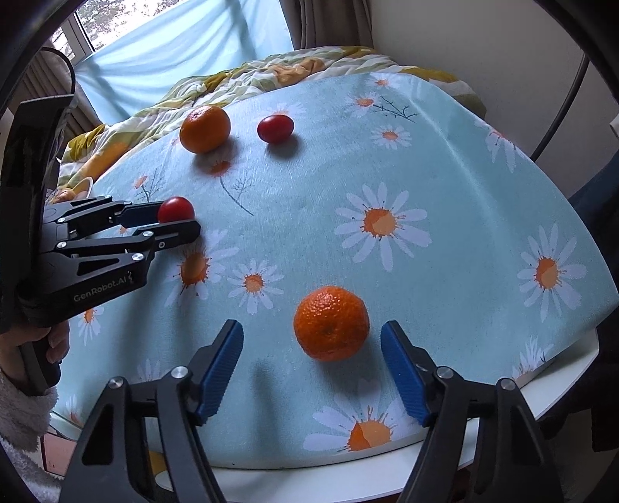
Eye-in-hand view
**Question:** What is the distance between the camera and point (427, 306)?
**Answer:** I'd say 12.1 cm.

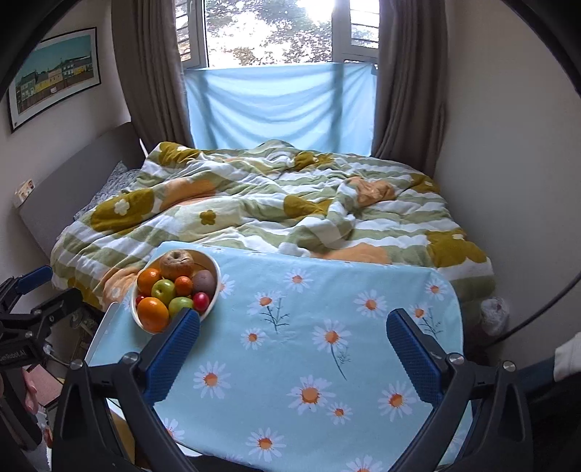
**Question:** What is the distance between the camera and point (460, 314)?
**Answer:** I'd say 30.9 cm.

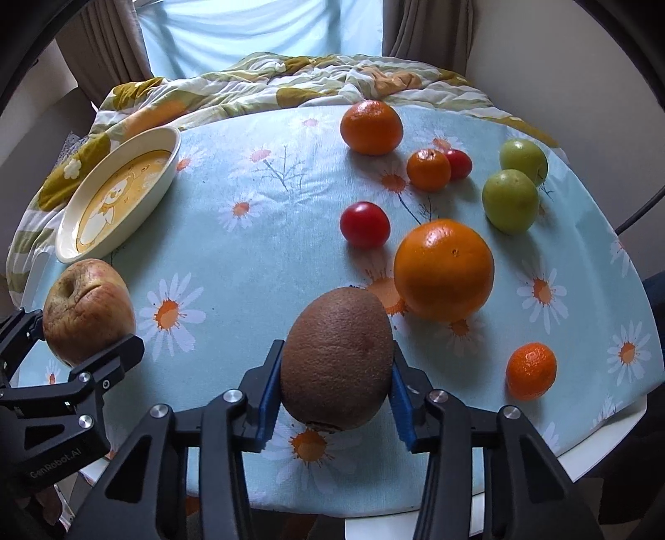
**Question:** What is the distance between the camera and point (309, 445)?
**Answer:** I'd say 11.9 cm.

